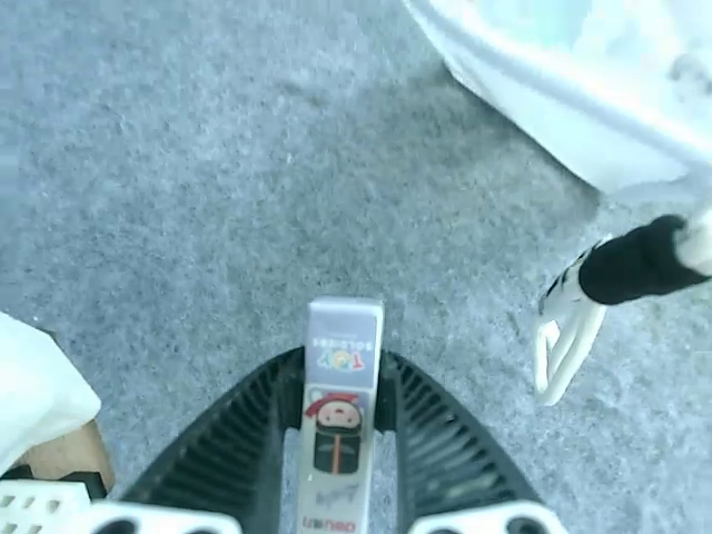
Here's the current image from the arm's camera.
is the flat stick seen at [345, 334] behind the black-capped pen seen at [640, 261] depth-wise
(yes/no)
no
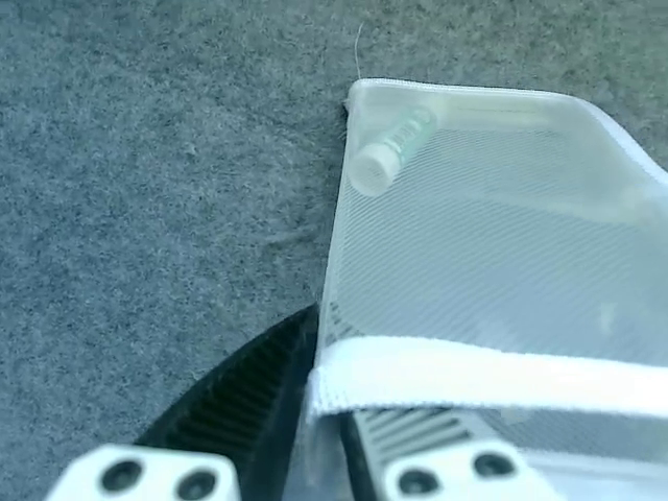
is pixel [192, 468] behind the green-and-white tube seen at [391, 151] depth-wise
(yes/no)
no
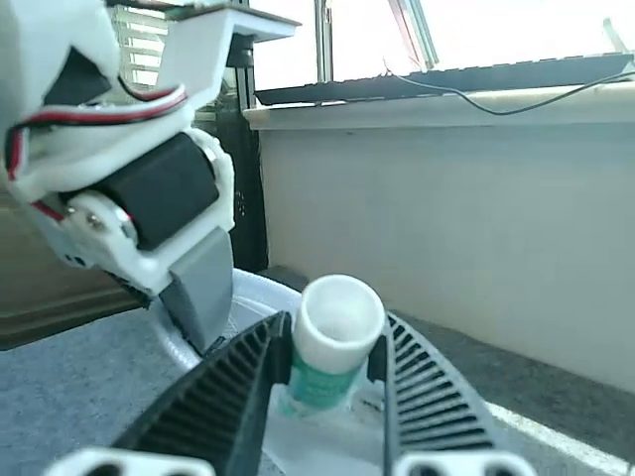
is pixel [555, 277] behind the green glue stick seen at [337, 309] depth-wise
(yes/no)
yes
